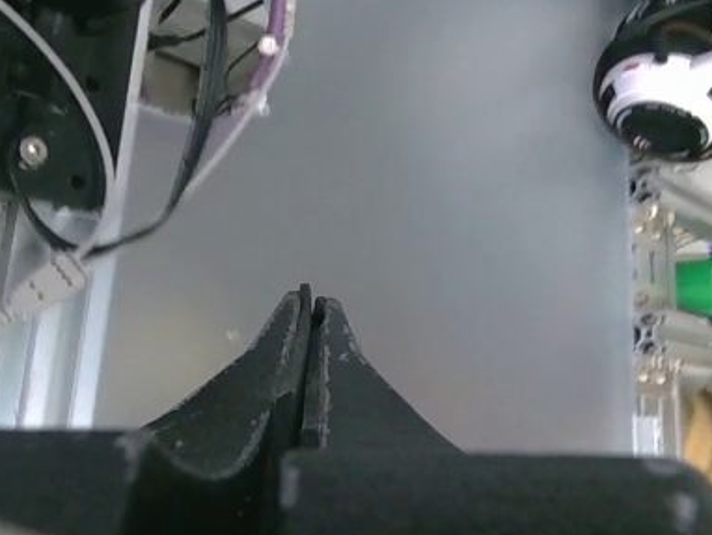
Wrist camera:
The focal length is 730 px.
<question>Which is nearer to us in this shot, the spot at pixel [342, 411] or the spot at pixel [489, 504]?</question>
<answer>The spot at pixel [489, 504]</answer>
<question>Is the spot at pixel [161, 45] nearer to the point the photo was taken from than the spot at pixel [45, 522]? True or false?</question>
<answer>False</answer>
<question>Between the spot at pixel [453, 412] and the spot at pixel [45, 522], how far is it?</question>
<answer>15.5 in</answer>
<question>Distance of the spot at pixel [453, 412] from the lens?</question>
<answer>16.2 in</answer>
<question>Which is closest to the camera between the spot at pixel [280, 189] and the spot at pixel [99, 185]?</question>
<answer>The spot at pixel [99, 185]</answer>
